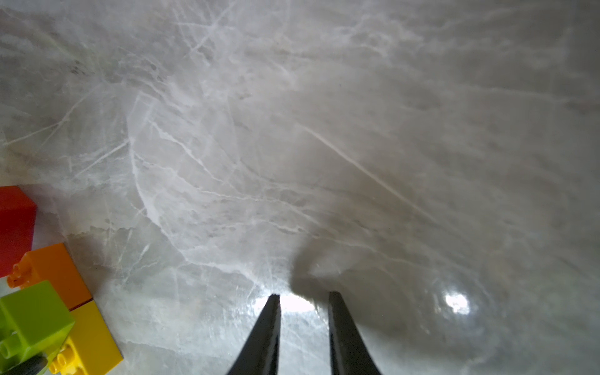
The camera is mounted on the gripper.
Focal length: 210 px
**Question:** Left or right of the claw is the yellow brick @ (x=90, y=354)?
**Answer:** left

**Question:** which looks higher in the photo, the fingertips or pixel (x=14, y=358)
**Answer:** the fingertips

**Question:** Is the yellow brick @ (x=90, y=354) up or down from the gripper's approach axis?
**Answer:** down

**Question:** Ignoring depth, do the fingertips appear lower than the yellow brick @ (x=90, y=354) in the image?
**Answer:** no

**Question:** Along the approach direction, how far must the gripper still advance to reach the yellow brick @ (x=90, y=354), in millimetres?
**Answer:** about 18 millimetres

